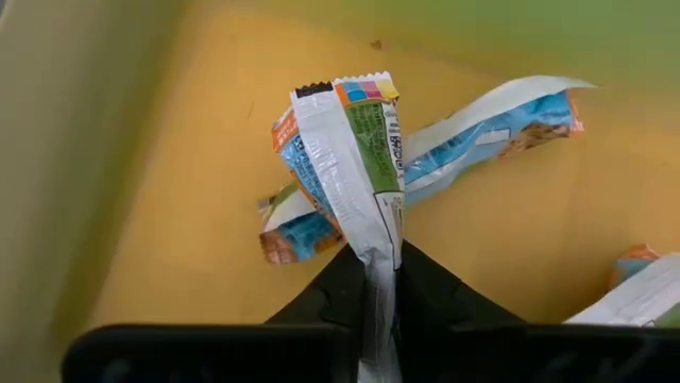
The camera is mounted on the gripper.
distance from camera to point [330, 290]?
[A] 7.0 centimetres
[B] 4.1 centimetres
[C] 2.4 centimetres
[A] 7.0 centimetres
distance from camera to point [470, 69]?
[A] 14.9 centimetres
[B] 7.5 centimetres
[A] 14.9 centimetres
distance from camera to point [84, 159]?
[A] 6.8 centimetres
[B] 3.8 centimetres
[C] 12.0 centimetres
[C] 12.0 centimetres
